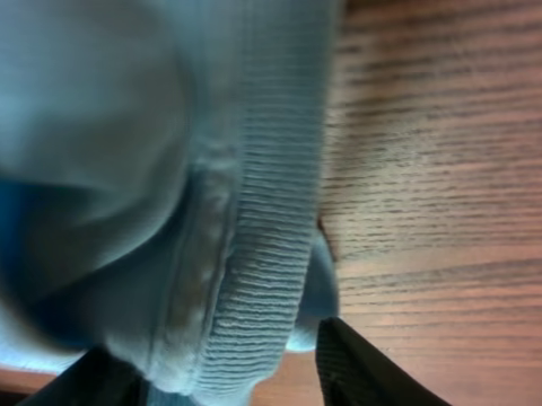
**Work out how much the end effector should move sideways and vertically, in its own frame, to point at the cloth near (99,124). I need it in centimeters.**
3.2 centimeters left / 5.2 centimeters up.

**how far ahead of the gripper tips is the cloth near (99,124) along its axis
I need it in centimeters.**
1.4 centimeters.

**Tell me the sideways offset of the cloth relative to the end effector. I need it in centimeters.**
3.2 centimeters left.

